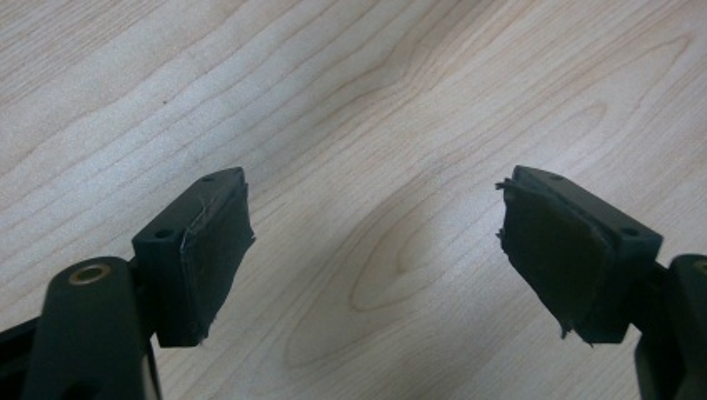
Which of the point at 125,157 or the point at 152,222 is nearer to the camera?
the point at 152,222

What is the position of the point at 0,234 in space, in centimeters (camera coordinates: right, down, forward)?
(-12.0, 1.2, 12.2)

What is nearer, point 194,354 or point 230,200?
point 230,200

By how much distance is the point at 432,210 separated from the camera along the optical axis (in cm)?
13.4

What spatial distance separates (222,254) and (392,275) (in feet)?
0.213

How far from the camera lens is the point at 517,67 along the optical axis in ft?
0.463

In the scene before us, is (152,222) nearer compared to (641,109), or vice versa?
(152,222)

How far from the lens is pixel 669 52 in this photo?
14.7 cm

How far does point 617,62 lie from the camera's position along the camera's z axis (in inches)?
5.69

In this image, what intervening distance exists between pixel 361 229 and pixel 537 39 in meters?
0.103

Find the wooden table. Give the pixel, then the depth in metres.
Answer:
[376,82], 0.136 metres

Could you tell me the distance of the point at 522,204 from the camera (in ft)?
0.303

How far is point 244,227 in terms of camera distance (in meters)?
0.102

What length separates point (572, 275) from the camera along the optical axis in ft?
0.251

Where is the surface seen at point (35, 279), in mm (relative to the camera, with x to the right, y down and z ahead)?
(-108, 27, 122)

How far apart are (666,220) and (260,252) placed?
0.156 m

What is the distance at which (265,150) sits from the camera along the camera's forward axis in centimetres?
13.1

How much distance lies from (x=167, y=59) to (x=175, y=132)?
0.028 meters
